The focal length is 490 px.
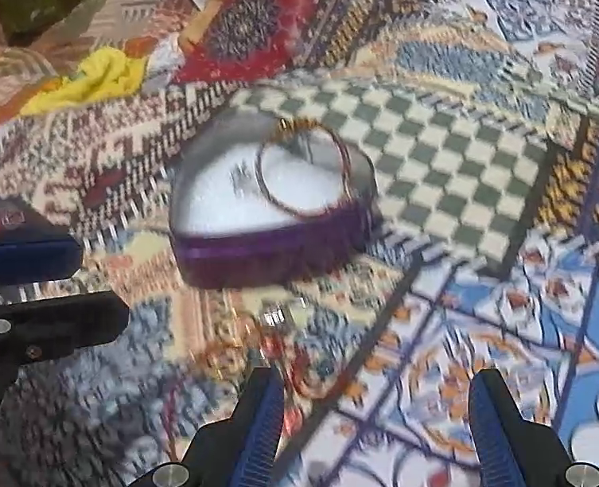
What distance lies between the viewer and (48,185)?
309mm

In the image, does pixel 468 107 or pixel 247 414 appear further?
pixel 468 107

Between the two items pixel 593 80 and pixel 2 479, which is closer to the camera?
pixel 2 479

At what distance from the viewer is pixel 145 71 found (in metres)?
0.679

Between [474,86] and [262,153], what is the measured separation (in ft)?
0.513

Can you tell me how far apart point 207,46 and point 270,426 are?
0.613 meters

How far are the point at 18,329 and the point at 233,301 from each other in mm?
106

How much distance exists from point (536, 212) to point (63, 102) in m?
0.560

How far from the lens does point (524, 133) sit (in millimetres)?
270

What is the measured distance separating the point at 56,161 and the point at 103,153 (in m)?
0.046

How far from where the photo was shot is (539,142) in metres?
0.265

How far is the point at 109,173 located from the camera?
0.316m

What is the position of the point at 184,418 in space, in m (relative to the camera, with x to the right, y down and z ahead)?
(-0.046, 0.067, 0.180)

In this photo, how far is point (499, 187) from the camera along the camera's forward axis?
0.253 meters

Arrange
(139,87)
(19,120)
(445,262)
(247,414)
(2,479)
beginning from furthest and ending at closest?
(139,87)
(19,120)
(445,262)
(2,479)
(247,414)

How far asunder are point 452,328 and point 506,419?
11.4 centimetres

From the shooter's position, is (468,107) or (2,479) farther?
(468,107)

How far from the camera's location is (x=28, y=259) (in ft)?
0.521

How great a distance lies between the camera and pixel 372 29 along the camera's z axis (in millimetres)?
541

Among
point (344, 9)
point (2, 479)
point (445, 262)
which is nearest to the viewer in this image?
point (2, 479)

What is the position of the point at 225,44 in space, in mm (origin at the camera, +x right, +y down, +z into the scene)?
(-103, -261, 608)

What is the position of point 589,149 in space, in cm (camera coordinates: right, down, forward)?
(17.7, -6.0, 26.2)

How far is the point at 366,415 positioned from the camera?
0.580 feet
